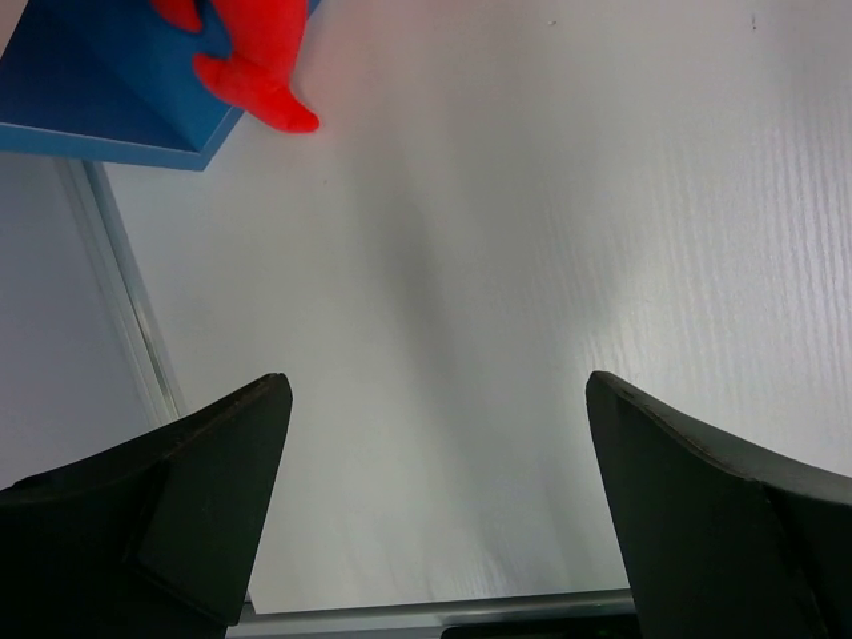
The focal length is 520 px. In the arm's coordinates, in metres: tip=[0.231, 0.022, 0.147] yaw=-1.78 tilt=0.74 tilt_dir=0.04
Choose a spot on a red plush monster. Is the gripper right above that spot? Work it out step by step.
Red plush monster: at (264, 27)
Where the gripper would land: (493, 317)
Gap right in the picture ≈ -0.096 m
Gap up in the picture ≈ 0.135 m
Picture right, in the arm's axes = (cos(yaw), sin(yaw)) = (cos(-1.78), sin(-1.78)) = (-0.208, -0.978)
Picture up, in the arm's axes = (-sin(yaw), cos(yaw)) = (0.978, -0.208)
Move = gap right · picture right + gap up · picture up = -0.096 · (-0.208, -0.978) + 0.135 · (0.978, -0.208) = (0.152, 0.066) m
Goal = tip + move = (0.231, 0.022) + (0.152, 0.066) = (0.383, 0.088) m
Length of the move = √(0.152² + 0.066²) = 0.166 m
Lined up (within 0.02 m)? 0.166 ≥ 0.02, so no
